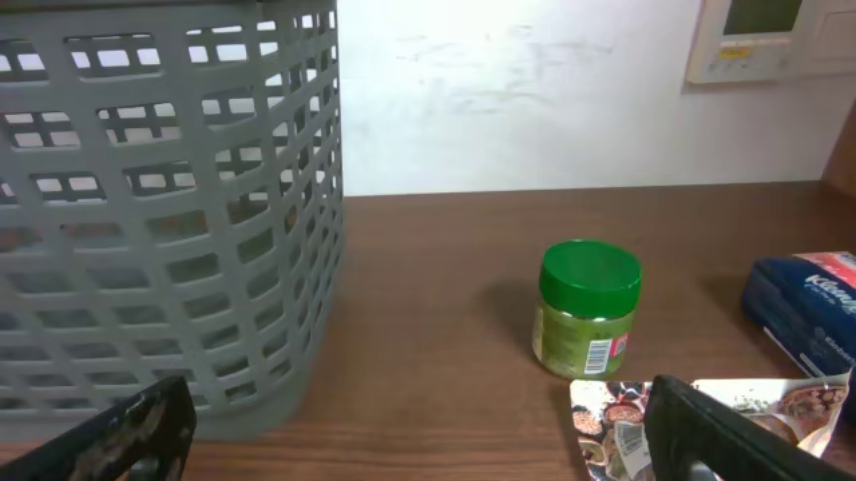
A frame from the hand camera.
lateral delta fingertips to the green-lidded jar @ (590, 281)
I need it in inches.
right by 4.1 inches
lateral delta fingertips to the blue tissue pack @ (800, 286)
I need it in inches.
right by 10.7 inches
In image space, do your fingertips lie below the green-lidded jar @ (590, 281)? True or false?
true
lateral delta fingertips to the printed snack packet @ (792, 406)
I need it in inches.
right by 7.5 inches
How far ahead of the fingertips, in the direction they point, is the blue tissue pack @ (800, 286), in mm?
about 200 millimetres
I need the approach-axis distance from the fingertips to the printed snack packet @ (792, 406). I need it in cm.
about 9.7 centimetres
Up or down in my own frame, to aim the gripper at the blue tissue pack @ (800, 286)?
down
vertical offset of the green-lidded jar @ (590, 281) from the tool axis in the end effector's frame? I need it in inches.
down by 2.7 inches
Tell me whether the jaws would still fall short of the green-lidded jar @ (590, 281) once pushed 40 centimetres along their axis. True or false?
false
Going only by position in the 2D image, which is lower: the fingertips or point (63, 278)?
the fingertips
